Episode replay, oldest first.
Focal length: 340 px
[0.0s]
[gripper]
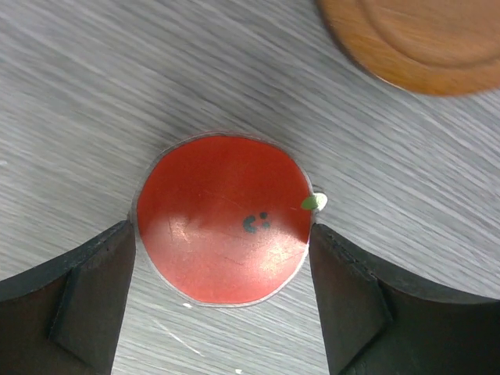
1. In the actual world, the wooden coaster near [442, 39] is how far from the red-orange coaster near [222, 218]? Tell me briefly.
Around 0.104 metres.
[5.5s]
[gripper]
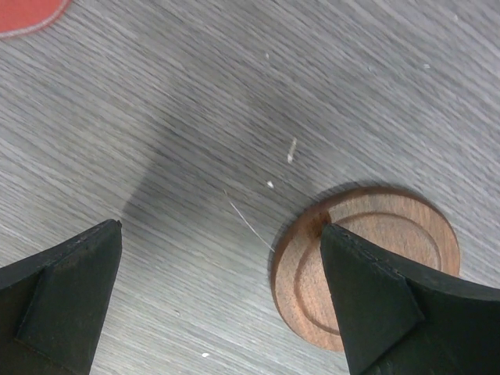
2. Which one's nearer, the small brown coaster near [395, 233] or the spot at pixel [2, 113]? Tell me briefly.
I'd say the spot at pixel [2, 113].
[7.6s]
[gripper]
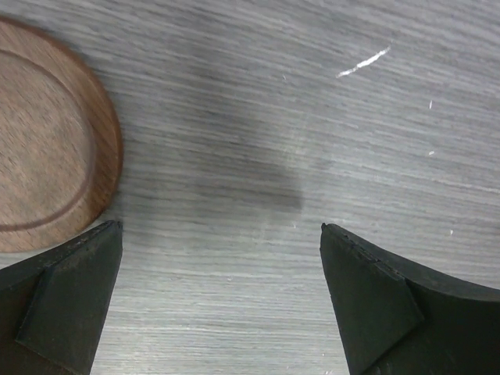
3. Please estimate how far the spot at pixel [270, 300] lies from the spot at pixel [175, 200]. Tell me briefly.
They're about 0.079 metres apart.
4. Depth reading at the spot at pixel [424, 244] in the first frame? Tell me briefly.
Close to 0.167 metres.
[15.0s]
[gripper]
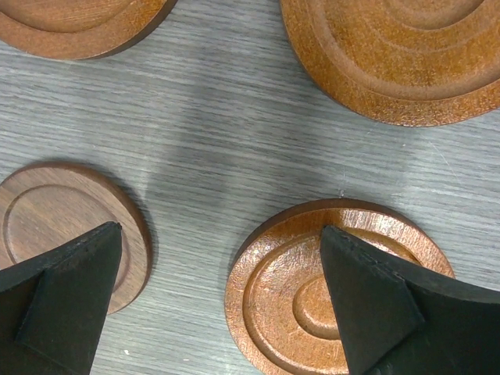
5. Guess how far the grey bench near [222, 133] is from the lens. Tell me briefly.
The depth is 0.151 metres.
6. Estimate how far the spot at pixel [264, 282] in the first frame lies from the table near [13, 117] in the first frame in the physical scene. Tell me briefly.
Roughly 0.129 metres.
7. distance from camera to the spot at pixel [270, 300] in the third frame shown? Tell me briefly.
The camera is 0.184 metres from the spot at pixel [270, 300] in the third frame shown.
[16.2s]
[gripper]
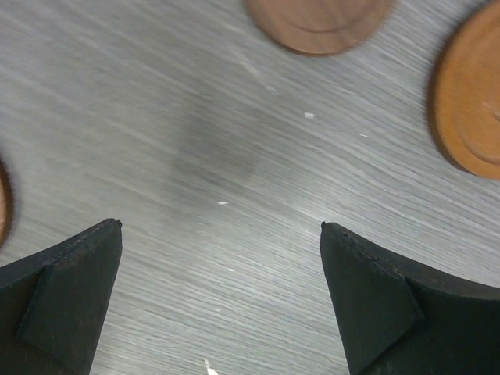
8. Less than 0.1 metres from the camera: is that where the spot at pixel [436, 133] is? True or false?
False
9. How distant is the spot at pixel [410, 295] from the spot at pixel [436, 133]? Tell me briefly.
Around 0.161 metres, point to point.
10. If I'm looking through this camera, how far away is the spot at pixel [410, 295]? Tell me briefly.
It's 0.081 metres away.
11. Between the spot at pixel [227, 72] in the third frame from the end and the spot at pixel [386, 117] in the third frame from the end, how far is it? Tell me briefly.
Somewhere around 0.078 metres.
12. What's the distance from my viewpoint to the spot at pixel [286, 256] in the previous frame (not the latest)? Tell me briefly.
Its depth is about 0.160 metres.
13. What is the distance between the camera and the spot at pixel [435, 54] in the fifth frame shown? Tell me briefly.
Estimated at 0.206 metres.
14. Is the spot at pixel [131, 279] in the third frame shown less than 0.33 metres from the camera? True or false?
True
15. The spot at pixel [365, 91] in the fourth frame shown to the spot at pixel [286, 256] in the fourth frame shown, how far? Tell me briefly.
That's roughly 0.079 metres.
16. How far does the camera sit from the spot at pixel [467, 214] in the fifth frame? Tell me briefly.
Roughly 0.236 metres.
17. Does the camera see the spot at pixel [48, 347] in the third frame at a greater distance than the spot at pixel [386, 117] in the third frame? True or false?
False
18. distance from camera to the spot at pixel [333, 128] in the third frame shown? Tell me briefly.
Somewhere near 0.156 metres.
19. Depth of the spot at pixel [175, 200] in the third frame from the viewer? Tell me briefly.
Estimated at 0.149 metres.
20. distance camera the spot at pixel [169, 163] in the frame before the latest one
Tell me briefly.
Roughly 0.157 metres.
